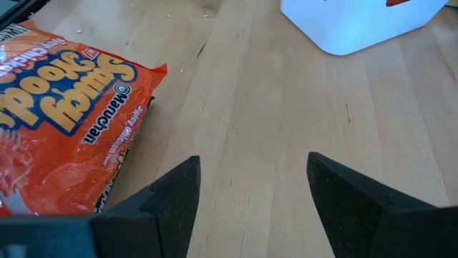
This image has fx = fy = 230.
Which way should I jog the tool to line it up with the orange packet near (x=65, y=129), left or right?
Looks like left.
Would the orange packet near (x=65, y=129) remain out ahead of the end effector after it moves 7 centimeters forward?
no
